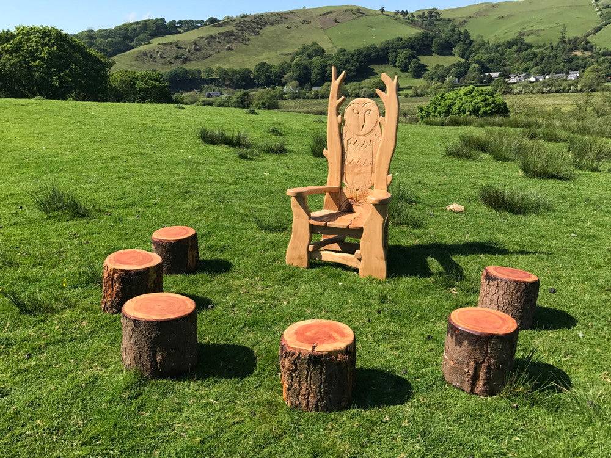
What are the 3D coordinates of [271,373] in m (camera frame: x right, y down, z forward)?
(-0.28, 1.17, 3.58)

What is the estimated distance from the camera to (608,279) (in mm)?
5434

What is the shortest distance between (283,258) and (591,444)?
398 centimetres

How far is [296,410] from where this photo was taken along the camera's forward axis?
3.13 meters

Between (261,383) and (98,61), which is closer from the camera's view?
(261,383)

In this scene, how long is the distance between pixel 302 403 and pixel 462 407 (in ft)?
3.77

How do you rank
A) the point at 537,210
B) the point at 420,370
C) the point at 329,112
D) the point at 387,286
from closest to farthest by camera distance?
the point at 420,370
the point at 387,286
the point at 329,112
the point at 537,210

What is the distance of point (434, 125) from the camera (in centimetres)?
2017

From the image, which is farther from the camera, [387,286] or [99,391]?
[387,286]

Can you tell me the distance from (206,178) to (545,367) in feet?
24.5

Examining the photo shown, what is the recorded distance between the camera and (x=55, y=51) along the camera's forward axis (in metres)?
32.2

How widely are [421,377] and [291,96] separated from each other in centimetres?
6971

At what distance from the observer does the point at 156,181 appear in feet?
29.6

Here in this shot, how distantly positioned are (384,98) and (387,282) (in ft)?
7.54

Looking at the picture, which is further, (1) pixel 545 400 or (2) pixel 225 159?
(2) pixel 225 159

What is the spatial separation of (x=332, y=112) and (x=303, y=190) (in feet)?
4.18

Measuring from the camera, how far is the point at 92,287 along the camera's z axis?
195 inches

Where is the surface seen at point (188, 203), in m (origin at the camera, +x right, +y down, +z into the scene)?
(-2.12, -0.47, 8.00)

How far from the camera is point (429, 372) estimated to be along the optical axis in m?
3.60

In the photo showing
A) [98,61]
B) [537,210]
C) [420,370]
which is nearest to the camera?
[420,370]

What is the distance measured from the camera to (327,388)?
3059 millimetres

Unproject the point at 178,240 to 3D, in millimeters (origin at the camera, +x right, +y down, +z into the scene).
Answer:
(-1514, 134, 5238)

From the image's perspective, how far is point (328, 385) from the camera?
3051 millimetres
